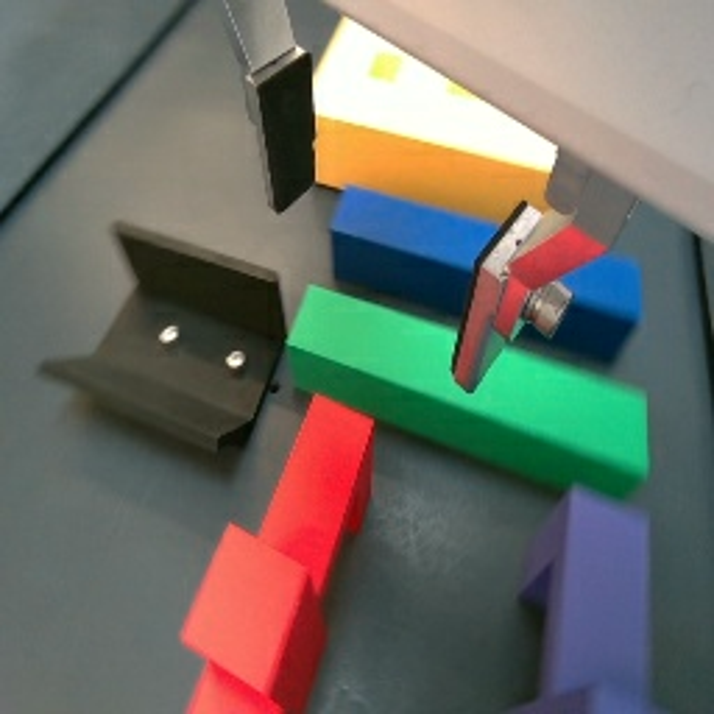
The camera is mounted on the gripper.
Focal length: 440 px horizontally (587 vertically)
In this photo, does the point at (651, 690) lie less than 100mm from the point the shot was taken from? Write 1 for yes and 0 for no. 0
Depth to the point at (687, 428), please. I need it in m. 0.269m.
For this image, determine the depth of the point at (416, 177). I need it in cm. 33.2cm.
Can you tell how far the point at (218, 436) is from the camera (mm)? 230mm.
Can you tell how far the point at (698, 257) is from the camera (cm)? 32.9cm.
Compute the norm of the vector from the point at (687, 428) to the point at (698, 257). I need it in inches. 4.8in.
